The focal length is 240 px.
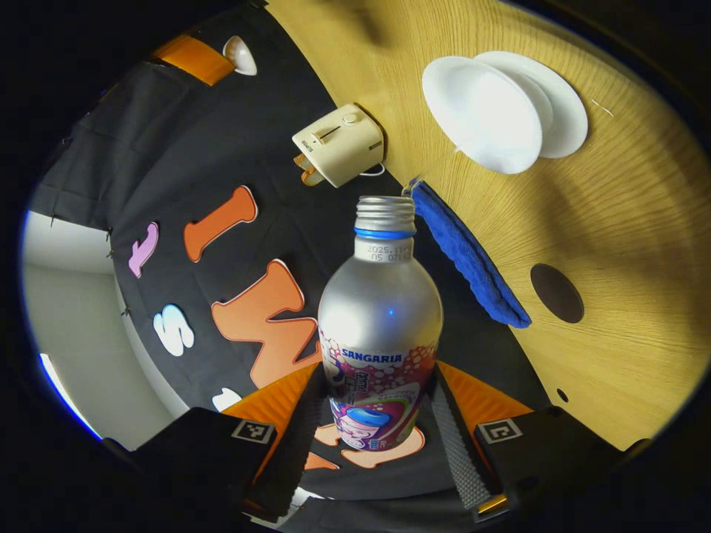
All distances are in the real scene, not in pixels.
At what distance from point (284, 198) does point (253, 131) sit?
0.283 meters

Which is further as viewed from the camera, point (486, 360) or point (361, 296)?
point (486, 360)

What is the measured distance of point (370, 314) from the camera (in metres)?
0.091

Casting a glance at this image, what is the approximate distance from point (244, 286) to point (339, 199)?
0.378 m

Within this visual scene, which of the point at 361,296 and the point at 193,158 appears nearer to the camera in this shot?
the point at 361,296

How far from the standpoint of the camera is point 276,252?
2.027ft

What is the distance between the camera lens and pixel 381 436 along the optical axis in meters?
0.109

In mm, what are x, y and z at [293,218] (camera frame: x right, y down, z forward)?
(-172, -149, 627)

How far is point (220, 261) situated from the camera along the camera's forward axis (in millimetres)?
632

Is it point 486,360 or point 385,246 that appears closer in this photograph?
point 385,246

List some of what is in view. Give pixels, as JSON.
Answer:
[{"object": "water bottle", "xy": [379, 311]}, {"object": "blue towel", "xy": [469, 256]}, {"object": "dark round coaster", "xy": [557, 293]}]

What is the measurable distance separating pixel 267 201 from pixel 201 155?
0.337 metres

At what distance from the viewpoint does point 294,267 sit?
0.602 meters

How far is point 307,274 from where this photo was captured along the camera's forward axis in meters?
0.594

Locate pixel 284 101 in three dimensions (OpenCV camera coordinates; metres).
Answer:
(-0.230, -0.574, 0.536)

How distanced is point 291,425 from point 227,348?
0.673 meters

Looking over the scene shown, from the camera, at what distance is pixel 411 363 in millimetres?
95

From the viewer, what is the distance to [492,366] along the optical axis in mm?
458
